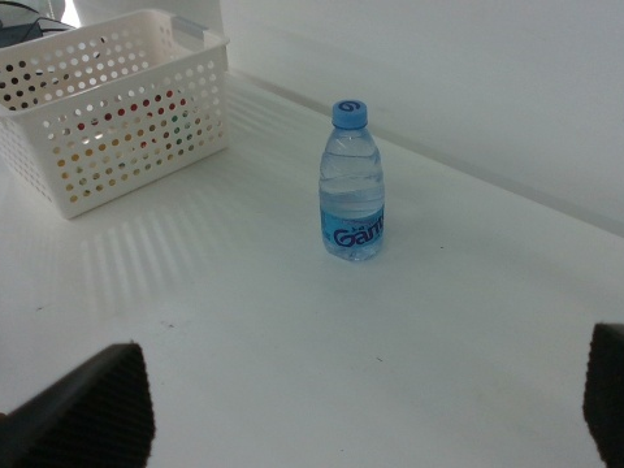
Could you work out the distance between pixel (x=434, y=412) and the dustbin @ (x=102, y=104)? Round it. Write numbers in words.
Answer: Forty-five centimetres.
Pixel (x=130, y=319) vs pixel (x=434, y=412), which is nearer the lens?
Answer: Pixel (x=434, y=412).
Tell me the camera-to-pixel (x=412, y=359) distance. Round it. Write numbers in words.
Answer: Fifty centimetres.
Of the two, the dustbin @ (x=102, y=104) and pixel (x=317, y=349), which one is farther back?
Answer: The dustbin @ (x=102, y=104).
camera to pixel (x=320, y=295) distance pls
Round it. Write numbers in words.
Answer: Fifty-six centimetres.
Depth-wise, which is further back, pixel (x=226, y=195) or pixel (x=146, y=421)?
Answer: Pixel (x=226, y=195).
